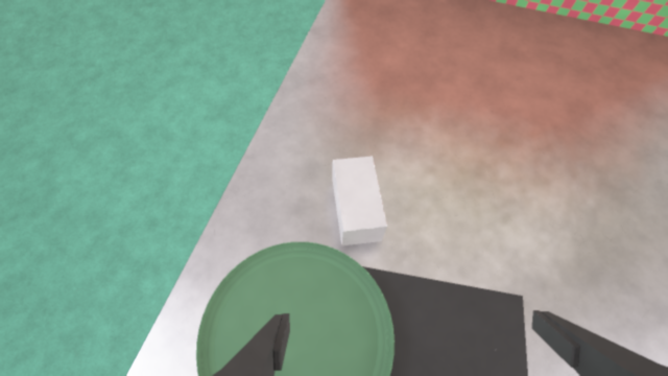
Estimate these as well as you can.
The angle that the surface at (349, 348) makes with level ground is 0°.
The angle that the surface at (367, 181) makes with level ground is 0°.
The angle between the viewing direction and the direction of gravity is 28°.
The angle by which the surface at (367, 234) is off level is 90°.
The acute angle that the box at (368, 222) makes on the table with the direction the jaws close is 83°.
